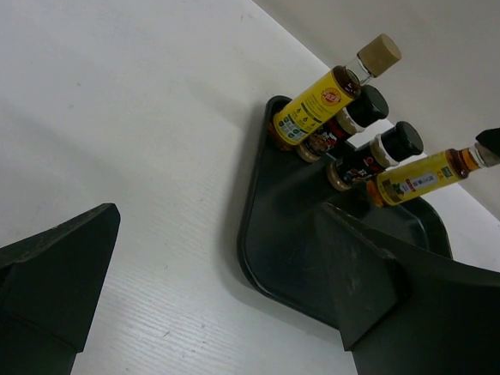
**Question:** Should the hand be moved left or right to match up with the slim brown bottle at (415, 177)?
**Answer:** Right

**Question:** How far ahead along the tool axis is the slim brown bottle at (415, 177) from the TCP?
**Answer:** Roughly 14.8 centimeters

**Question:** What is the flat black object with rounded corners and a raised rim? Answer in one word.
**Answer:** Tray

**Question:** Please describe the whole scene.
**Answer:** A black tray with rounded corners sits on a pale surface, holding two bottles with yellow labels and two dark-labelled jars with black caps. The items stand along the far side of the tray, leaving the nearer part empty. Dark gripper fingers reach in from the lower left and lower right.

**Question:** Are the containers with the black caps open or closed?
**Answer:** Closed

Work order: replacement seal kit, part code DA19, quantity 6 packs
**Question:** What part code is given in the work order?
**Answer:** The part code is DA19.

